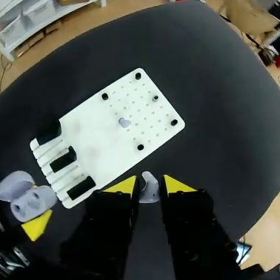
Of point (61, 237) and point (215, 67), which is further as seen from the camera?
point (215, 67)

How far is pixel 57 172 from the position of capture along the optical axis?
0.278 meters

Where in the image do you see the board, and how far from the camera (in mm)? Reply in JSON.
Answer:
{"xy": [149, 107], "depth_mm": 301}

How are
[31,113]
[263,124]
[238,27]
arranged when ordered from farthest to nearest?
[238,27]
[263,124]
[31,113]

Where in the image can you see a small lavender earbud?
(148,189)

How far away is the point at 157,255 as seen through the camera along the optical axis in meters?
0.275

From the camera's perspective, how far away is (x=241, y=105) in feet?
1.046

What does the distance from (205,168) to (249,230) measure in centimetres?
23.8

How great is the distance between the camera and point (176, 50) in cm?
32.5

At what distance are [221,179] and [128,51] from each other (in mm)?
356

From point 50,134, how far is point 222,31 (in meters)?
0.537

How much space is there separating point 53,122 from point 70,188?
129mm

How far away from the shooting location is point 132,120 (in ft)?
0.974

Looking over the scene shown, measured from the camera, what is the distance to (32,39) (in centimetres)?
105.0

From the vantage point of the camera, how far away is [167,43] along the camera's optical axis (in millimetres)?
326

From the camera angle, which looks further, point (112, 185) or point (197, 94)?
point (197, 94)

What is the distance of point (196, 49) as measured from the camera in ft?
1.080

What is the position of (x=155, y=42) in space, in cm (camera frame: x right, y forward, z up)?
(3.3, 32.5, 23.4)

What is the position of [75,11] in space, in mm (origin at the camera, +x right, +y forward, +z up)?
(-749, 1143, 1326)
